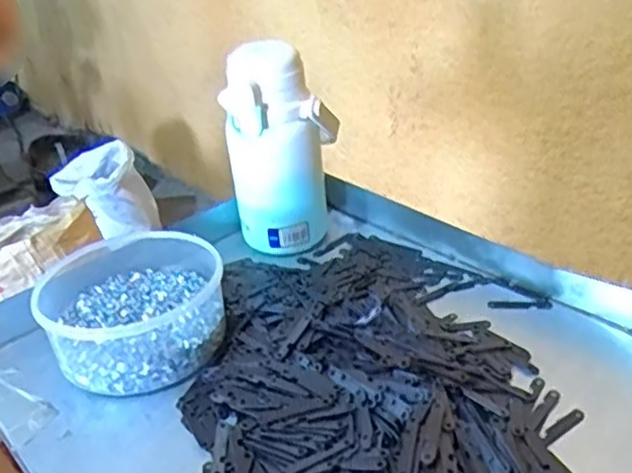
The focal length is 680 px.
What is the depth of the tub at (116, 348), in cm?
57.3
